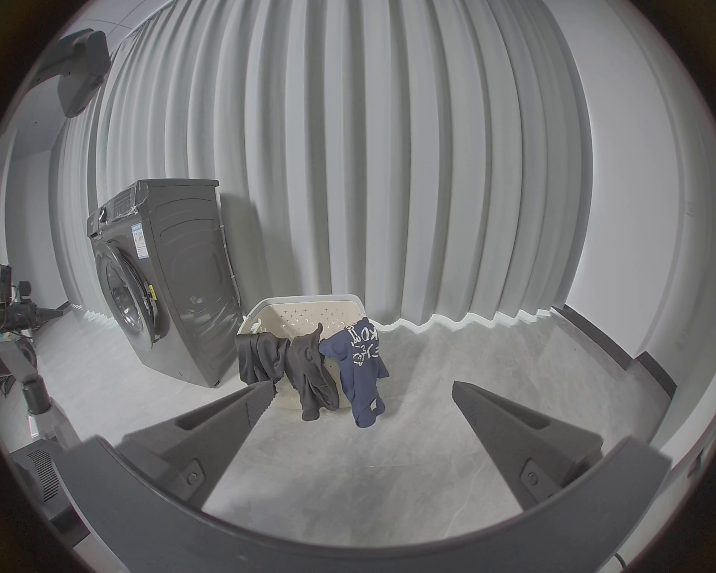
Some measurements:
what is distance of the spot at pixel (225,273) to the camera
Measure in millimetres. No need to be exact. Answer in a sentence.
Seen from the camera, the spot at pixel (225,273) lies at a depth of 793mm.

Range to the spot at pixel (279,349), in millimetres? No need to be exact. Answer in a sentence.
From the viewpoint of this photo, the spot at pixel (279,349) is 469mm away.

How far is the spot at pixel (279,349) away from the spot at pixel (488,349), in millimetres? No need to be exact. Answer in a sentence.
Going straight from the spot at pixel (279,349) to the spot at pixel (488,349) covers 978mm.

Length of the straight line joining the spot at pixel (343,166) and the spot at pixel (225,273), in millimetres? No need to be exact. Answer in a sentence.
Measured point to point, the spot at pixel (343,166) and the spot at pixel (225,273) are 714mm apart.

